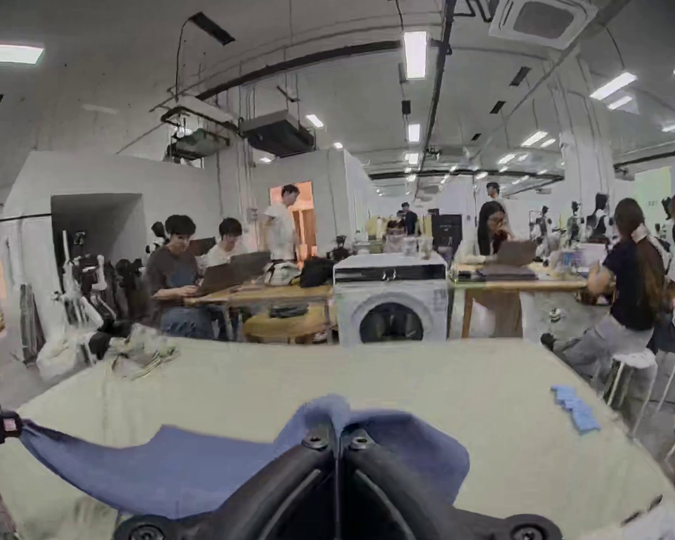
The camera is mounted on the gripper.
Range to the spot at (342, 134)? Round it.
The spot at (342, 134) sits about 7.8 meters away.

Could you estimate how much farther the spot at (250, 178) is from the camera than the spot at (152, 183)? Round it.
1.9 meters behind.

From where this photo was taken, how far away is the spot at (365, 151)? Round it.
Roughly 8.0 meters.

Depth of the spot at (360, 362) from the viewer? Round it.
I'd say 0.9 meters.

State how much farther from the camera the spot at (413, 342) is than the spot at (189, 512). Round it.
The spot at (413, 342) is farther by 0.7 meters.

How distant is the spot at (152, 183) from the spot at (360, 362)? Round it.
~5.6 meters

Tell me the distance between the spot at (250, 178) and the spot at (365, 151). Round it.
Close to 3.6 meters.

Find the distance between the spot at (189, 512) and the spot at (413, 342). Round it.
Roughly 0.9 meters.

